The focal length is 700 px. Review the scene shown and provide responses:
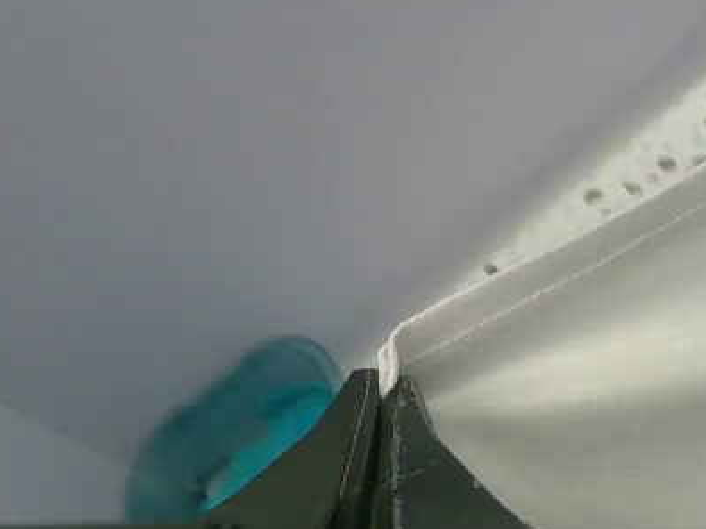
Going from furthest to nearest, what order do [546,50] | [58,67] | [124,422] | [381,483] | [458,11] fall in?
[124,422]
[546,50]
[458,11]
[58,67]
[381,483]

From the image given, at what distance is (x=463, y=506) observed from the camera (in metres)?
0.079

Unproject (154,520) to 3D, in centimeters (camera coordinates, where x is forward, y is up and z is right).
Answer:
(68.5, -24.7, -18.9)

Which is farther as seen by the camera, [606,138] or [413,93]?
[606,138]

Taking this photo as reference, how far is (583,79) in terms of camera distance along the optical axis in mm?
679

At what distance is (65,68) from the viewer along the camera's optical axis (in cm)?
51.0

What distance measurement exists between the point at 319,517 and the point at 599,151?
71.3 cm

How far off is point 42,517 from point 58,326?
156 millimetres

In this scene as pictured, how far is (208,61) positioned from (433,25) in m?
0.191

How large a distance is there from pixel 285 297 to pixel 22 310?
22.6cm

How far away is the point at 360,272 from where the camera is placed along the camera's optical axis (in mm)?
709

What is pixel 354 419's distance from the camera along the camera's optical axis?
0.370 ft

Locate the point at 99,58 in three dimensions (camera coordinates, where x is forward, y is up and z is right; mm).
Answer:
(515, 147, -179)

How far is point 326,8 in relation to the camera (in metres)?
0.552

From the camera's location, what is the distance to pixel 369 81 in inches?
23.57

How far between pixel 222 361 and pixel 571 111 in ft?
1.419

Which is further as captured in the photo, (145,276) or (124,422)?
(124,422)

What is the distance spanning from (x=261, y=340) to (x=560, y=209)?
0.334 m

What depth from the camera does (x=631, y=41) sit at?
0.676 metres

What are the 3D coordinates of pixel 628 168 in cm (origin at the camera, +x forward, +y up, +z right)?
(69.0, 9.8, 28.2)

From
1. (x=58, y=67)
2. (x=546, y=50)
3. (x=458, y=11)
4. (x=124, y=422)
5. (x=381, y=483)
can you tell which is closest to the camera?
(x=381, y=483)

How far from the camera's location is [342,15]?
55.9 cm

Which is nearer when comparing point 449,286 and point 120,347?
point 120,347
